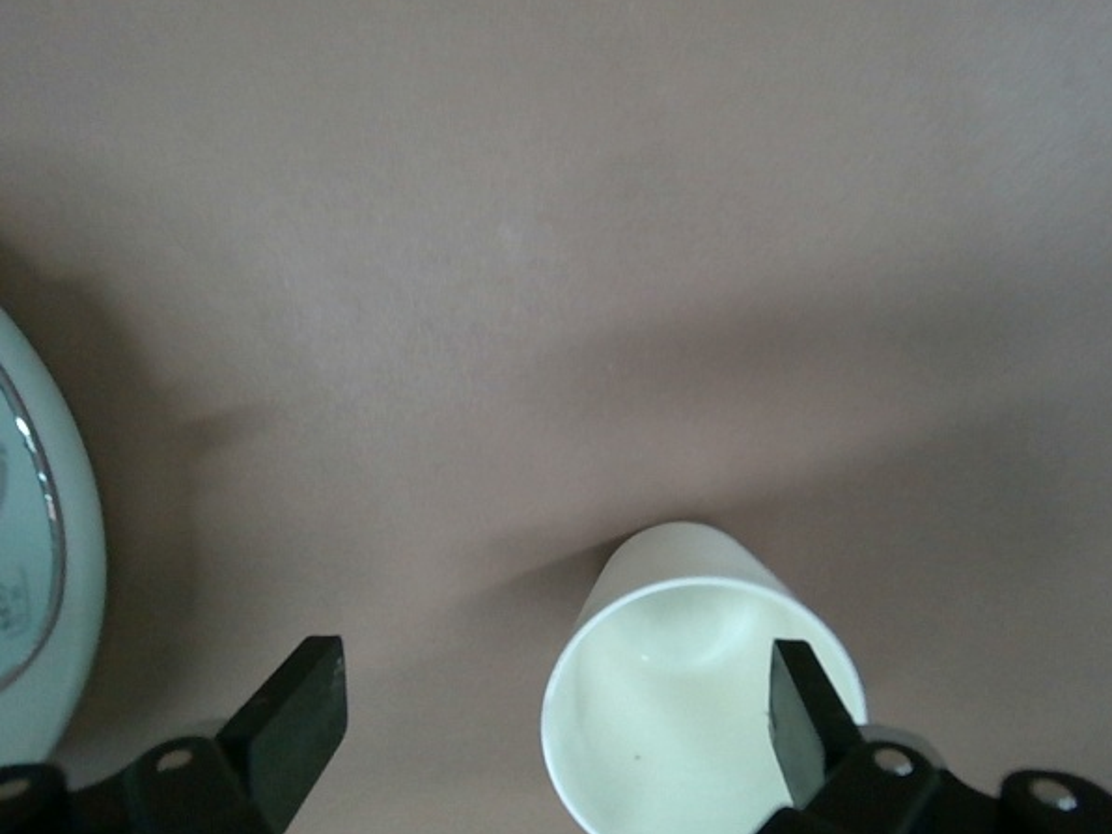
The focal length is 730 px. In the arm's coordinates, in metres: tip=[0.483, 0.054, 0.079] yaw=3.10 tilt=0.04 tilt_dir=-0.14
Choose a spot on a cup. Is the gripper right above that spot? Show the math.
Cup: pixel (631, 653)
Where the gripper would land: (560, 664)
Gap right in the picture ≈ 0.015 m
Gap up in the picture ≈ -0.030 m
Picture right, in the arm's axes = (cos(yaw), sin(yaw)) = (cos(3.10), sin(3.10)) = (-0.999, 0.042)
Picture up, in the arm's axes = (-sin(yaw), cos(yaw)) = (-0.042, -0.999)
Move = gap right × picture right + gap up × picture up = 0.015 × (-0.999, 0.042) + (-0.030) × (-0.042, -0.999) = (-0.014, 0.031) m
New position = tip + move = (0.483, 0.054) + (-0.014, 0.031) = (0.469, 0.085) m
Length of the move = √((-0.014)² + 0.031²) = 0.034 m
Lined up (within 0.02 m)? 0.034 ≥ 0.02, so no
